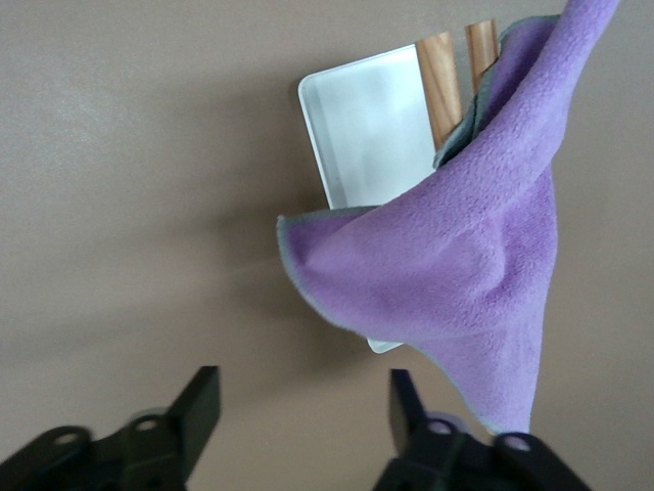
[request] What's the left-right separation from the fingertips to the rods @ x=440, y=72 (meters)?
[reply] Probably 0.058 m right.
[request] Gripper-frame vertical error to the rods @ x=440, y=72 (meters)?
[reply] Shift 0.138 m up.
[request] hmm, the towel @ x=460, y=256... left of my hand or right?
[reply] Right, I think.
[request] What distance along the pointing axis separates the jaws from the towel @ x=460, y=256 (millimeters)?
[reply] Roughly 36 mm ahead of the tips.
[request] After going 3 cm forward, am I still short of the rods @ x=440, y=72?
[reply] No
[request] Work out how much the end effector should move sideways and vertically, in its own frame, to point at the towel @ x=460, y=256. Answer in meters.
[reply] Shift 0.074 m right and 0.056 m up.
